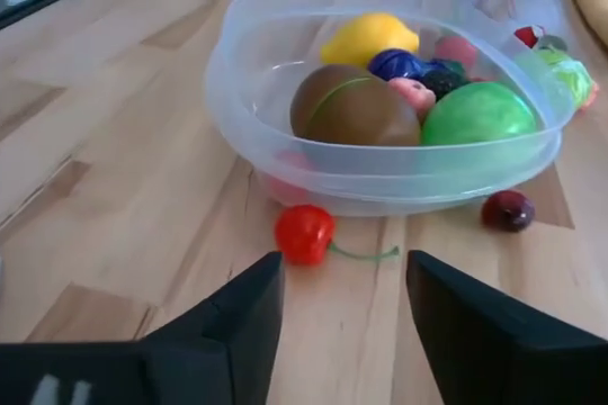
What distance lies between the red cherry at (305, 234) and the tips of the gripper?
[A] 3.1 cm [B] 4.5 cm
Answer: B
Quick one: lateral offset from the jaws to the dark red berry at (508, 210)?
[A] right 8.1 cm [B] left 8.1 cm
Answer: A
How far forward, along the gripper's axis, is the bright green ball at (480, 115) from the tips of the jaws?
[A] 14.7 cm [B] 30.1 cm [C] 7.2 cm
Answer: C
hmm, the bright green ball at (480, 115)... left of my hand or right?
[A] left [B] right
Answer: B
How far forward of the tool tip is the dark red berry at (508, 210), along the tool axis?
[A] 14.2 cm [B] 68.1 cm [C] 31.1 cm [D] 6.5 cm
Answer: D
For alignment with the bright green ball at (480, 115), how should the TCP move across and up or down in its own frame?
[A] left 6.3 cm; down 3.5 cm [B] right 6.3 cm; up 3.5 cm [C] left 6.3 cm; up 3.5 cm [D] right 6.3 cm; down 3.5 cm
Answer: B
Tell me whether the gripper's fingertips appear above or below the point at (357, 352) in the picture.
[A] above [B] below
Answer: A
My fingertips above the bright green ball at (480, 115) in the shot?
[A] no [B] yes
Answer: A
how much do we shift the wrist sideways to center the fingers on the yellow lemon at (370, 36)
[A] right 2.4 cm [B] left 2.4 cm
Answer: A
